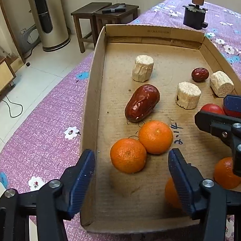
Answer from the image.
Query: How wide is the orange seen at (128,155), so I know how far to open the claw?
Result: Best guess: 3.2 cm.
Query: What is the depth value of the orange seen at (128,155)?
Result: Depth: 13.2 cm.
